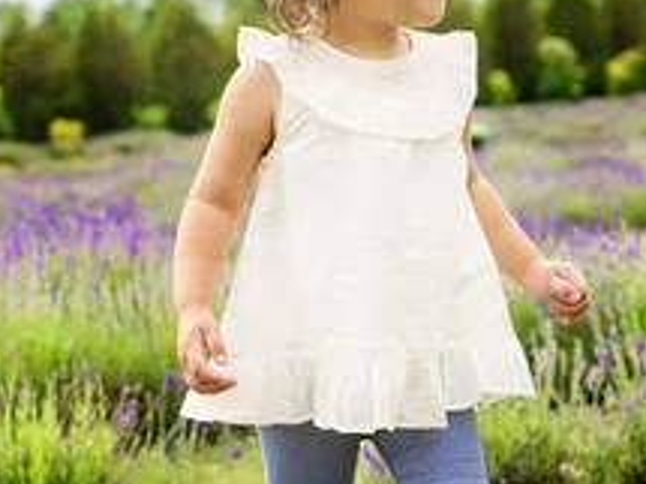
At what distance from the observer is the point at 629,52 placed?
126ft

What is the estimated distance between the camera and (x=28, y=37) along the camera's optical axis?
103ft

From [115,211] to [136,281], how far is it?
3398mm

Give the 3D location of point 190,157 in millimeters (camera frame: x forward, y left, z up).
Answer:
(18556, 1447, 925)

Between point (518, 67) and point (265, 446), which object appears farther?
point (518, 67)

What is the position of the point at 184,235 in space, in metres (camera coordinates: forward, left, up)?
(2.96, 0.24, 0.01)

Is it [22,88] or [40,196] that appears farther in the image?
[22,88]

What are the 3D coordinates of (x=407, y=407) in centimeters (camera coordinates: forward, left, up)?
(280, -14, -27)

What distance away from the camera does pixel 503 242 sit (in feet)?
10.6

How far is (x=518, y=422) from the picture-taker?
16.8 feet

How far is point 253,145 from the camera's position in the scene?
9.73 feet

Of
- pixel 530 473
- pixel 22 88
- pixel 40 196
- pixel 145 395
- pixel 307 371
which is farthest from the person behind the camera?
pixel 22 88

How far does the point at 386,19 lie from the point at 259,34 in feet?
0.81

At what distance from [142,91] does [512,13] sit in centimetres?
852

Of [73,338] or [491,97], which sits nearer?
[73,338]

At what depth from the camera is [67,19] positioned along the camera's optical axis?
58814 millimetres

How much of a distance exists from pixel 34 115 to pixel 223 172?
28653 millimetres

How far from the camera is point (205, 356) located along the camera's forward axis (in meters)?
2.76

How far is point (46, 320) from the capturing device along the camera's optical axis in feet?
20.5

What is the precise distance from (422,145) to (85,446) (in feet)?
7.14

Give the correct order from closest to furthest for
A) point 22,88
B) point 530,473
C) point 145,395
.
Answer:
1. point 530,473
2. point 145,395
3. point 22,88

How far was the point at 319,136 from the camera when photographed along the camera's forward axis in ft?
9.59

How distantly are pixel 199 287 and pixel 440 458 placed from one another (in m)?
0.50
